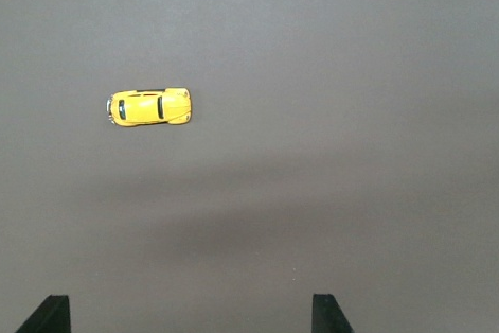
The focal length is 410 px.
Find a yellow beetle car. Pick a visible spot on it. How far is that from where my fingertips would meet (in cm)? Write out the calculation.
Where the fingertips would meet: pixel (192, 301), depth ~ 16.4 cm
Yellow beetle car: pixel (134, 108), depth ~ 53.6 cm
Forward = object depth - fingertip depth = 53.6 - 16.4 = 37.2 cm
Right of the fingertips ~ -10.0 cm
Down from the fingertips ~ -11.0 cm
Distance = sqrt(forward**2 + right**2 + down**2) = sqrt(37.2**2 + (-10.0)**2 + (-11.0)**2) = 40.1 cm
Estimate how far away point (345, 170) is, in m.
0.584
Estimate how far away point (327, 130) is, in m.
0.574
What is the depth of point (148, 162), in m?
0.575
